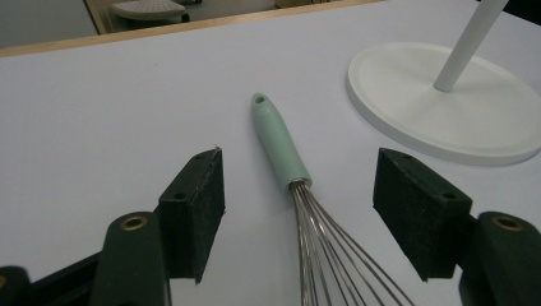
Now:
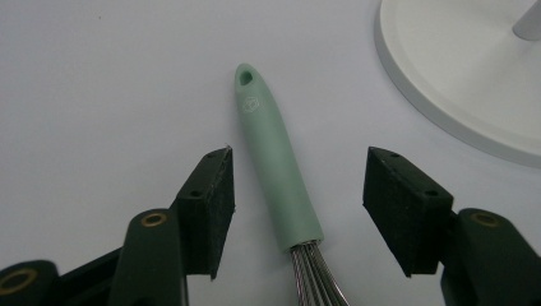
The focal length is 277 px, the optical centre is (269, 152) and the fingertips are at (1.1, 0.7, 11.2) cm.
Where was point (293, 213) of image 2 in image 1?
[290, 162]
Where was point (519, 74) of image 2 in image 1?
[439, 109]
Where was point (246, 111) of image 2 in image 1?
[260, 115]
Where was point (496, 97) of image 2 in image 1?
[425, 120]
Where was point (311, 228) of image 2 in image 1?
[302, 171]
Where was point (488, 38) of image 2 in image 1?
[417, 89]
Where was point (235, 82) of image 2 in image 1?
[251, 103]
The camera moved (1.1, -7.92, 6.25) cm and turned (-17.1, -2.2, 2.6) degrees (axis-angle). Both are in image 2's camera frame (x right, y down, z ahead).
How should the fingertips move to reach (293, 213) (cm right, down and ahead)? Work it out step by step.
Match in image 1: (290, 162)
Lens distortion: small
With the camera's turn undone = (290, 162) rotated by (17.1, 2.2, -2.6) degrees = (300, 76)
Parallax in y = 76 - 213 = -137 px
Pixels from centre = 76 - 152 = -76 px
Depth = (focal length · move down - pixels from centre · move ahead) / parallax = (277 · (-7.92) - (-76) · 6.25) / (-137) = (-2193.84 - (-475)) / (-137) = -1718.84 / (-137) = 12.5 cm
Right of the camera = (x - centre x) · depth / focal length = (293 - 269) · 12.5 / 277 = 1.1 cm
Down from the camera = (y - centre y) · depth / focal length = (213 - 152) · 12.5 / 277 = 2.8 cm
Offset = (right, down, depth) - fingertips = (1.1, 2.8, 12.5) - (1.1, 0.7, 11.2) = (0.0, 2.1, 1.3) cm
Between the fingers? no
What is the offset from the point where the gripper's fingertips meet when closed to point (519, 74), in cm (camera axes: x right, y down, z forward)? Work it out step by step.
Match in image 1: (439, 109)
Lens distortion: small
With the camera's turn undone = (439, 109) rotated by (17.1, 2.2, -2.6) degrees = (469, 5)
Parallax in y = 5 - 74 = -69 px
Pixels from centre = 5 - 152 = -147 px
Depth = (focal length · move down - pixels from centre · move ahead) / parallax = (277 · (-7.92) - (-147) · 6.25) / (-69) = (-2193.84 - (-918.75)) / (-69) = -1275.09 / (-69) = 18.5 cm
Right of the camera ≈ 16.9 cm
Down from the camera ≈ -5.2 cm
Offset = (right, down, depth) - fingertips = (16.9, -5.2, 18.5) - (1.1, 0.7, 11.2) = (15.8, -5.9, 7.3) cm
Between the fingers? no
